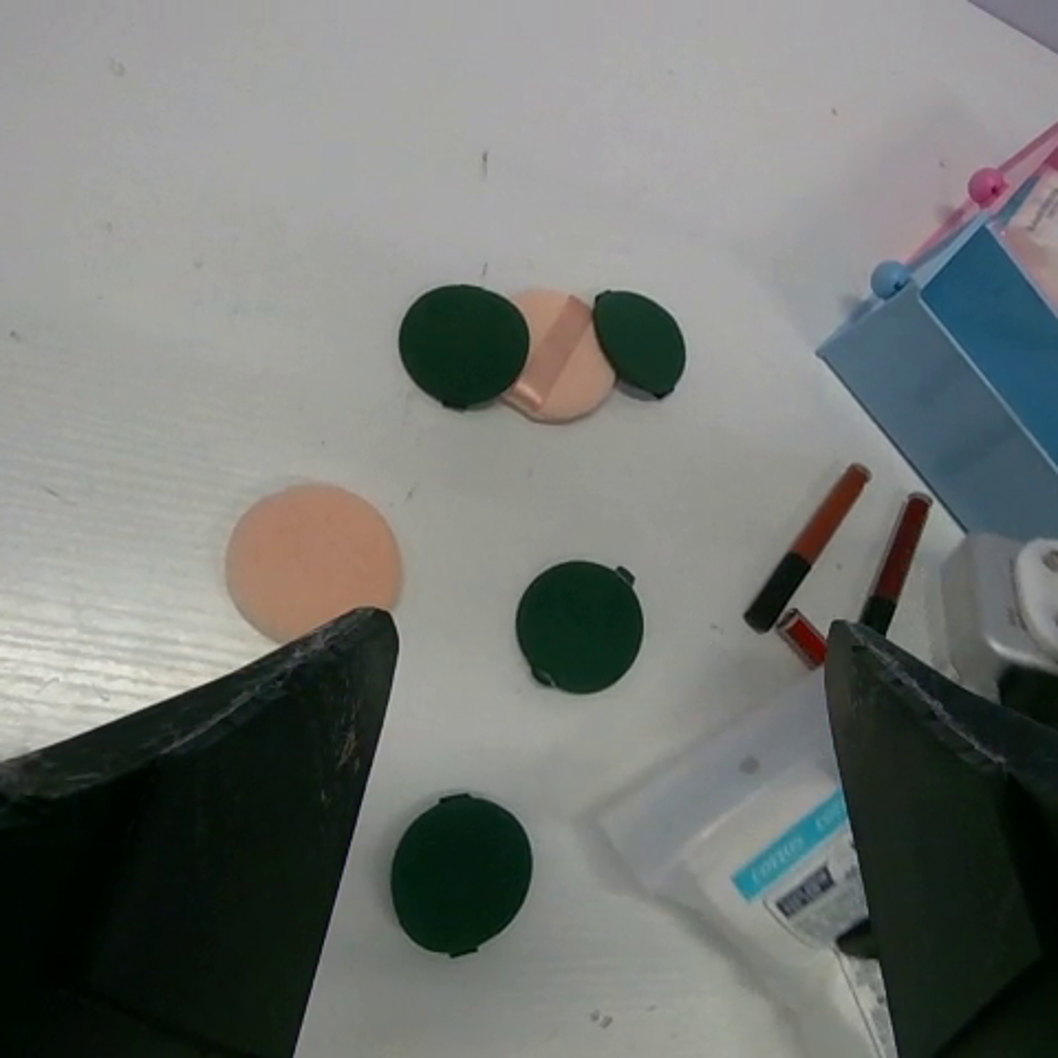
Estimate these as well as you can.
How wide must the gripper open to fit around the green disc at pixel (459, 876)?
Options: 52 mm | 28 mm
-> 52 mm
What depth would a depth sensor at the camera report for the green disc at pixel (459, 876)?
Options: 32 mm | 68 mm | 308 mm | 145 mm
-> 308 mm
